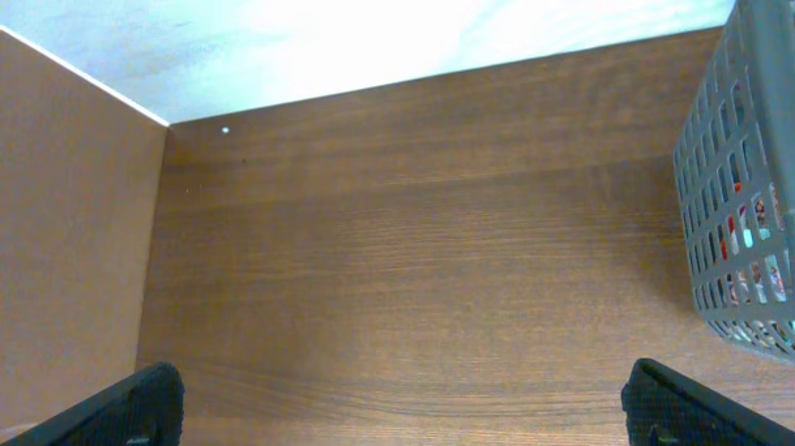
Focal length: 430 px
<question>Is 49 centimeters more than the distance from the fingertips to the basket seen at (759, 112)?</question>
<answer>yes</answer>
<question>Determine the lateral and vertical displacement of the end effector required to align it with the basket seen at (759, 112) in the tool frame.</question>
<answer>16.3 centimeters to the right; 3.7 centimeters up</answer>
